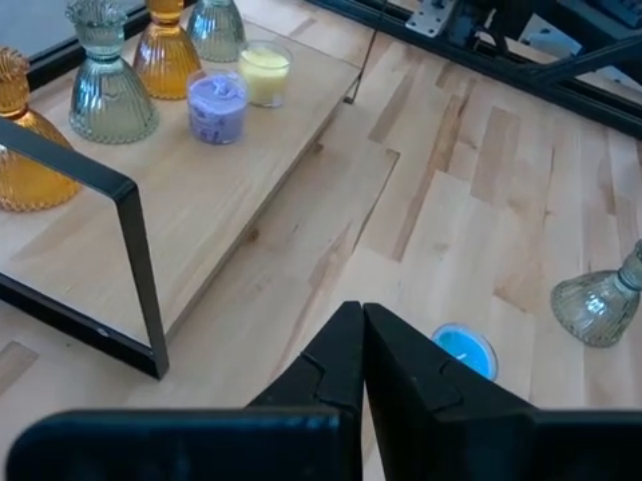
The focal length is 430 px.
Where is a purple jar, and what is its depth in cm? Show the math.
Pixel: (217, 86)
Opposite edges: (217, 71), (217, 143)
Apparent size = 143 - 71 = 72 px
Actual size ≈ 6.0 cm
Depth = focal length × actual size / apparent size = 430 × 6.0 / 72 = 35.8 cm
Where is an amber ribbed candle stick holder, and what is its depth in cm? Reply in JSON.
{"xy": [20, 186], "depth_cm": 28.5}
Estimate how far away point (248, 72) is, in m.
0.40
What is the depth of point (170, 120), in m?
0.38
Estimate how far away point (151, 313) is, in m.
0.22
